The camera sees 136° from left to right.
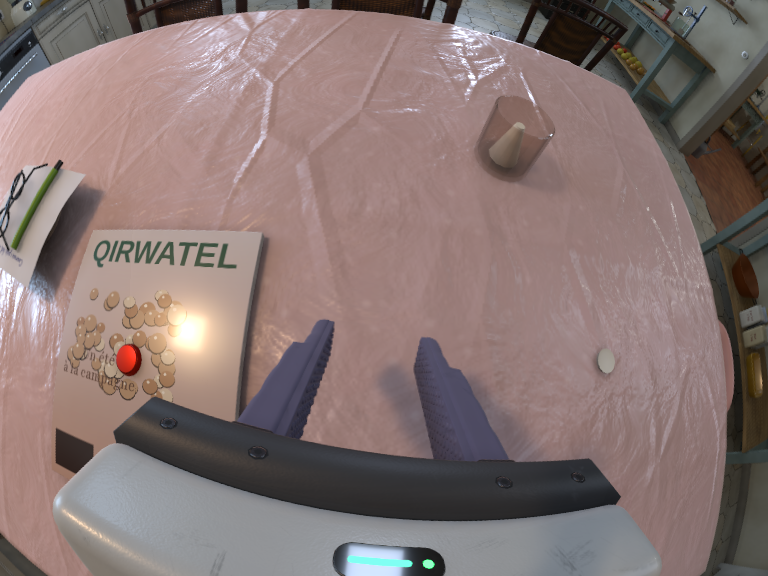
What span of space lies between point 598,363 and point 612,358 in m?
0.025

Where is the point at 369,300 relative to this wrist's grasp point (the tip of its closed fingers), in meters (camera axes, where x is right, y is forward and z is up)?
(-0.007, 0.086, 0.026)

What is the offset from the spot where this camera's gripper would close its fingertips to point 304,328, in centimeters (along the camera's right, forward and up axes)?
(-6.4, 7.0, 0.2)

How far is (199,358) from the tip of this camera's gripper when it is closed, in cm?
16.1

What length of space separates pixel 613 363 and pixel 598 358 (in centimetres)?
2.5

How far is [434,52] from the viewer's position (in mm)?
463

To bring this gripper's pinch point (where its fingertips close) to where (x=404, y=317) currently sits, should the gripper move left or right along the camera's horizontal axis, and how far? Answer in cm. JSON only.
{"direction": "right", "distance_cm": 2.4}

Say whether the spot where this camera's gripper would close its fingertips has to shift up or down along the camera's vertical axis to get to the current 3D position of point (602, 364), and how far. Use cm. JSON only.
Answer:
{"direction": "down", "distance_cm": 4.5}

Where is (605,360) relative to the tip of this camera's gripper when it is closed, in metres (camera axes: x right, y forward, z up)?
(0.248, 0.085, -0.042)

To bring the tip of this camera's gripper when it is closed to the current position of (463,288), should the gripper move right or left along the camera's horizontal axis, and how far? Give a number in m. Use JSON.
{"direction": "right", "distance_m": 0.082}

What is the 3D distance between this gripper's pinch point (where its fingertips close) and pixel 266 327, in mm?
118

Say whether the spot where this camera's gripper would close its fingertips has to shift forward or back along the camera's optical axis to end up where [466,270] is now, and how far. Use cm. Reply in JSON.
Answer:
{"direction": "forward", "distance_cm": 10.7}

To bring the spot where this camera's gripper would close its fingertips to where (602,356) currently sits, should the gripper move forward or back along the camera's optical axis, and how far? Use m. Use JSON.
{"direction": "forward", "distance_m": 0.086}

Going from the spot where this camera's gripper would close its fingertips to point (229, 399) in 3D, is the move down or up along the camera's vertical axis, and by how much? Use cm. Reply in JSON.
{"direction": "down", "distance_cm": 5.5}

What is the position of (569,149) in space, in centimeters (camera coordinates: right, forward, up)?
(28.5, 40.8, 21.3)

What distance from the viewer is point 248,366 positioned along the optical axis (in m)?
0.257

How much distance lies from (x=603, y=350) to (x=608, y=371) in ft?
0.080

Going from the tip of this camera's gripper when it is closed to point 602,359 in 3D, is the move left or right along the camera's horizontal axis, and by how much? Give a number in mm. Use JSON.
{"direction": "right", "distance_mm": 243}

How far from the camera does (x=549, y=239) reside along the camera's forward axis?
0.337m

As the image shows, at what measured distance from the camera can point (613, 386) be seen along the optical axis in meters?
0.284
